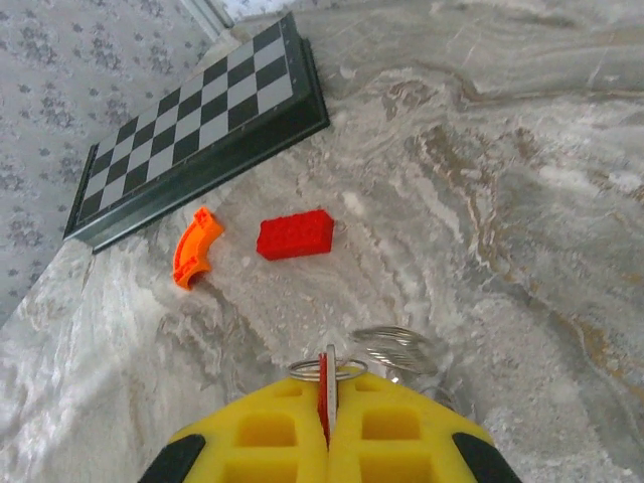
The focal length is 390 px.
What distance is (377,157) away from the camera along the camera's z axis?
34.8cm

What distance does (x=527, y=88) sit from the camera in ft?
1.00

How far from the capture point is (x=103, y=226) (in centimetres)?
47.3

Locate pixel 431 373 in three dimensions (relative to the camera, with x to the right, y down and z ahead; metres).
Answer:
(0.066, 0.081, 0.240)

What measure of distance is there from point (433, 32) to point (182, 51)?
474mm

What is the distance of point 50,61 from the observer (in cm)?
54.9

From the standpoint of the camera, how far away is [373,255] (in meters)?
0.30

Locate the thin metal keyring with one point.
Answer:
(325, 368)

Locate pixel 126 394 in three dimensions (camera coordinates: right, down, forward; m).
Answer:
(-0.182, 0.141, 0.359)

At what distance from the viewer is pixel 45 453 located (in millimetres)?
374

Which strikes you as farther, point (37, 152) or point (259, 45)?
point (37, 152)

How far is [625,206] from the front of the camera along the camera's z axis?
0.759 ft

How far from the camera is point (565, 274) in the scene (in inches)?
9.07

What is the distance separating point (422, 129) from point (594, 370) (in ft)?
0.72

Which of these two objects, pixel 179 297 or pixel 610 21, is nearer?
pixel 610 21

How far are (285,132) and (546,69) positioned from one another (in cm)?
23.8

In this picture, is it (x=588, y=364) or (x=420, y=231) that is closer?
(x=588, y=364)

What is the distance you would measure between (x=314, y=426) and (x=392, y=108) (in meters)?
0.35
